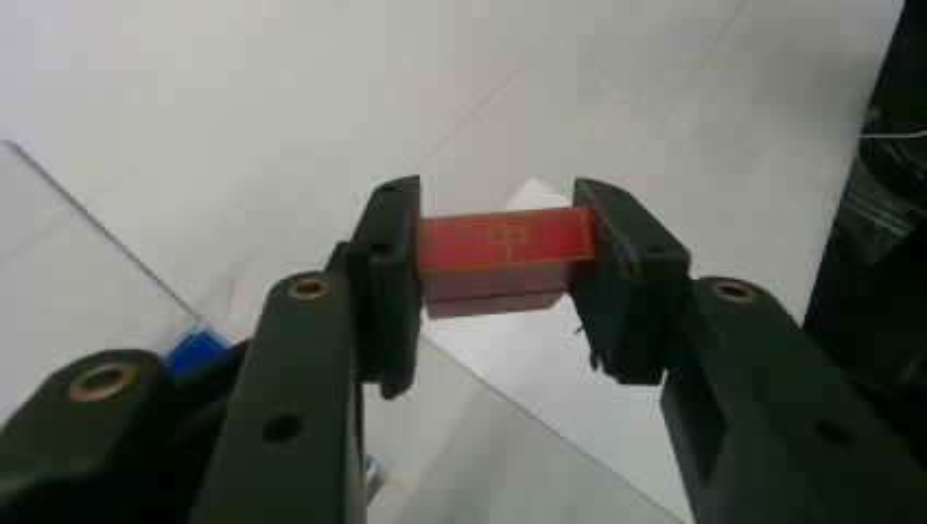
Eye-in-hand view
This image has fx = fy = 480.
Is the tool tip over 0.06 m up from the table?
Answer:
Yes.
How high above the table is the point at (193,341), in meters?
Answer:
0.018 m.
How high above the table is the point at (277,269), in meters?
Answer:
0.000 m.
